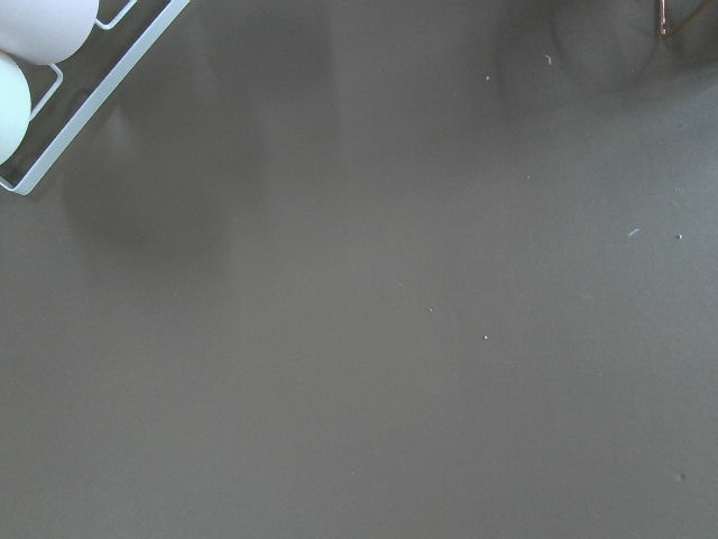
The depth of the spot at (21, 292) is 14 inches.
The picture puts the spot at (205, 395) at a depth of 14 inches.
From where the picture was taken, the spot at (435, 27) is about 15 inches away.
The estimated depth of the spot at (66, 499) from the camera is 14 inches.
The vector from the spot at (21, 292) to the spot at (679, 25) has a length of 20 inches.
